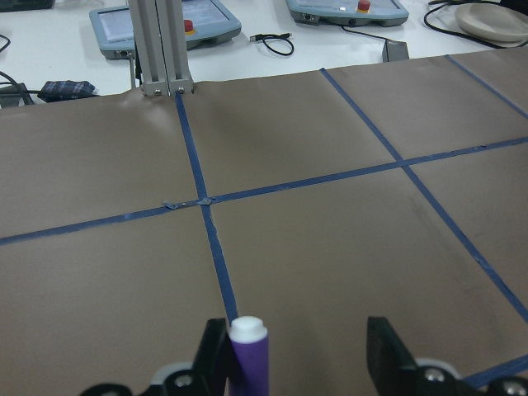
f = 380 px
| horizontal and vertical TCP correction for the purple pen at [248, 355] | Left 1.9 cm; down 0.2 cm |
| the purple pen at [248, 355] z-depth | 14.8 cm |
